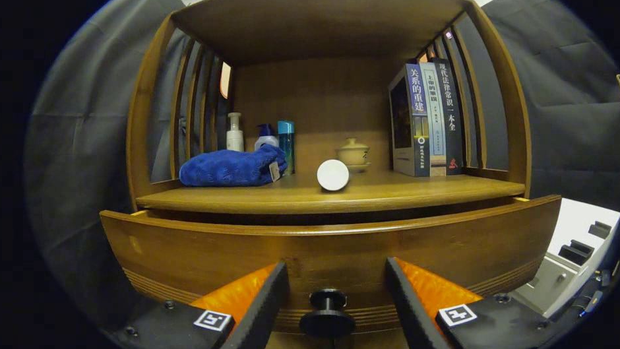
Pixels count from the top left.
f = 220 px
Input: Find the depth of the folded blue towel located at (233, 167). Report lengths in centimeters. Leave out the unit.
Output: 36.0
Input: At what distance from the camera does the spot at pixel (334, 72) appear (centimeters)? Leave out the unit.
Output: 58.0
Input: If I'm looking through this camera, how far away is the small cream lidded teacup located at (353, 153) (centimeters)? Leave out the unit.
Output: 50.5
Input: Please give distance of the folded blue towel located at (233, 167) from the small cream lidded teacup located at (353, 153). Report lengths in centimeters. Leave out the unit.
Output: 27.9
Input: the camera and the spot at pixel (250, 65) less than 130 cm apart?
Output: Yep.
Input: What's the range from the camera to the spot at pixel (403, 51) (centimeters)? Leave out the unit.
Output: 50.9
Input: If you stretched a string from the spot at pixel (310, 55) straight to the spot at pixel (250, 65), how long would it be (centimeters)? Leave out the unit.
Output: 19.6
